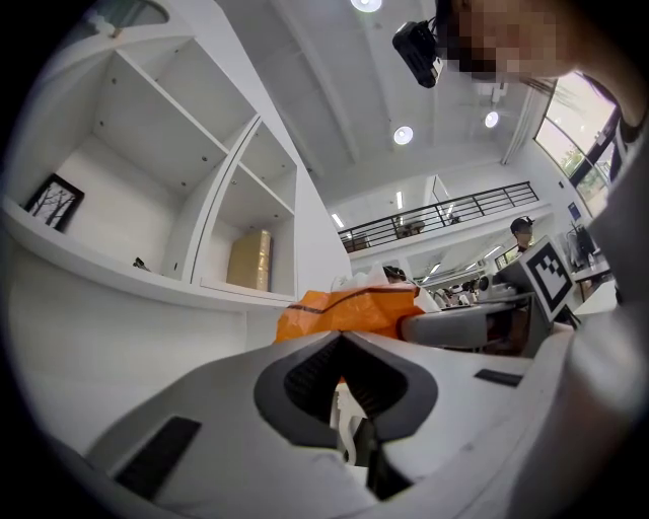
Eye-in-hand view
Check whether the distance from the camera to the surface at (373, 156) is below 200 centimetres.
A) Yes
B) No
B

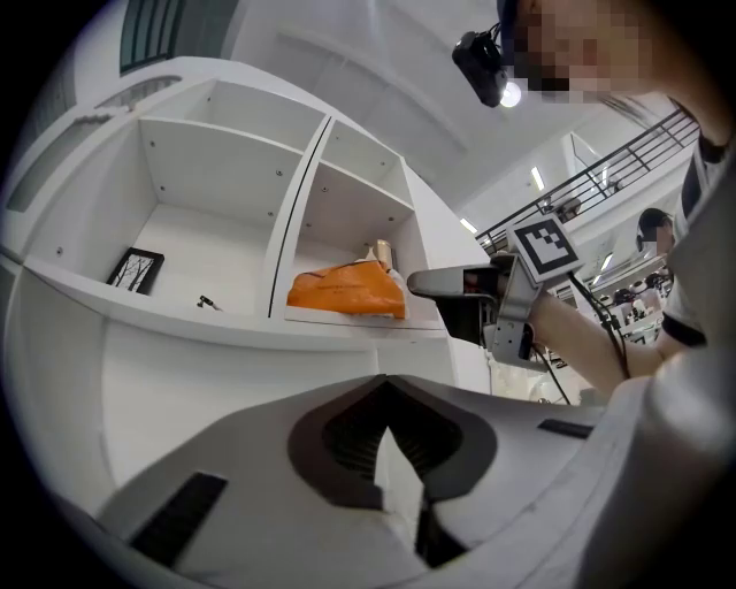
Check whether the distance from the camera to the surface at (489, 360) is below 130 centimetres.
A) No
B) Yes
B

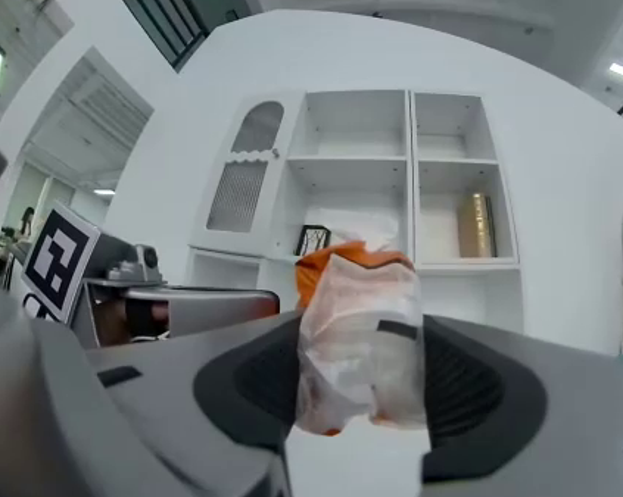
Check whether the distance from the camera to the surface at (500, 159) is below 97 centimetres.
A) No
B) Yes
B

